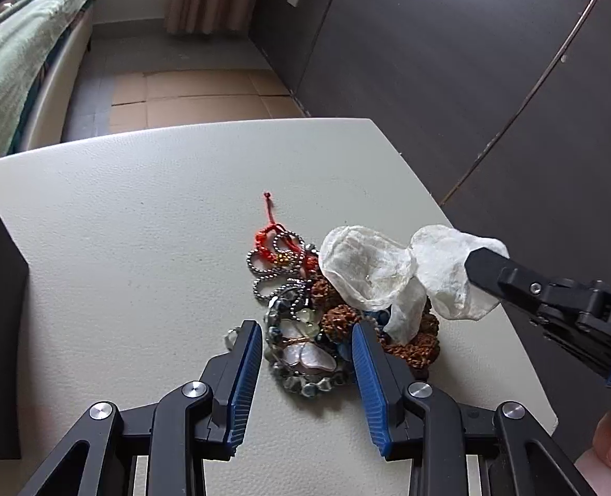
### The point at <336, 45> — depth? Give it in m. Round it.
Maybe 0.85m.

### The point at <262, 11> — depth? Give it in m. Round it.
Maybe 1.22m.

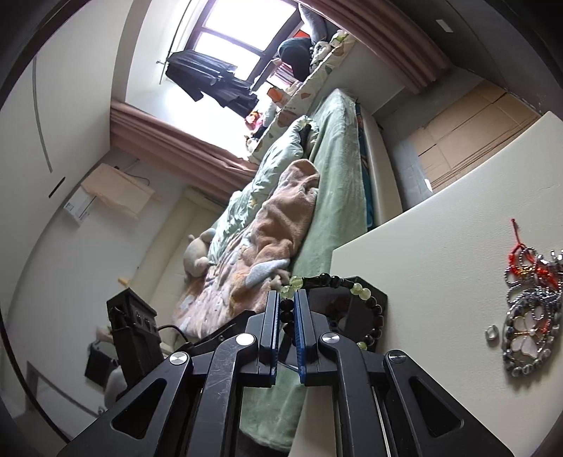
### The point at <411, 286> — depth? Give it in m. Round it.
Maybe 0.21m.

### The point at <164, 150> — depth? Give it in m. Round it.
Maybe 1.92m.

